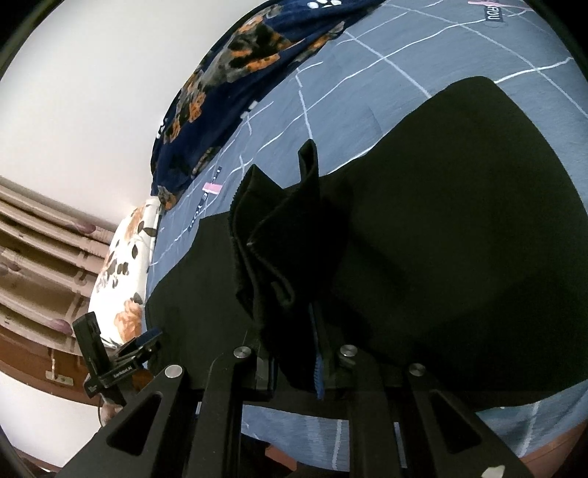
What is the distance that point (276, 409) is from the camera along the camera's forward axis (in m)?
0.153

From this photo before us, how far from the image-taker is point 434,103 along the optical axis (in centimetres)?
11.1

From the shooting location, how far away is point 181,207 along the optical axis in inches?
22.13

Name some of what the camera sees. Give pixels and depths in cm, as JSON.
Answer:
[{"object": "sheet", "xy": [367, 73], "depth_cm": 19.1}]

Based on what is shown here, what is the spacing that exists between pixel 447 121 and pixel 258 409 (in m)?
0.275

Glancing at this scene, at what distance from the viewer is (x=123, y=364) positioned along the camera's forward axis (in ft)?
0.697

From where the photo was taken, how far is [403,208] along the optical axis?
4.63 inches

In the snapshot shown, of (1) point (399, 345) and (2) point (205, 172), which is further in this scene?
(2) point (205, 172)

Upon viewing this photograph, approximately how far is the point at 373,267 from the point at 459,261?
0.050 m

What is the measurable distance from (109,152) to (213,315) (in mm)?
849

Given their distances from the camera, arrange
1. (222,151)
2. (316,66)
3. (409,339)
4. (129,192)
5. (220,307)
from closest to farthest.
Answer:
(409,339), (220,307), (316,66), (222,151), (129,192)

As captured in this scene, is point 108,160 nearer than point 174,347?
No

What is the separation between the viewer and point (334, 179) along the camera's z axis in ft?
0.542

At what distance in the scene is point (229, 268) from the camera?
0.235 m

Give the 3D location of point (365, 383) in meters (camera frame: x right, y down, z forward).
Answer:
(0.023, 0.043, 0.060)

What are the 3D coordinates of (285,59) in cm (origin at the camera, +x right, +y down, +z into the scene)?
(-1.3, -35.5, 31.1)

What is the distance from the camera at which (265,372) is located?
0.071 metres

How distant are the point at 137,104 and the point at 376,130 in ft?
2.433
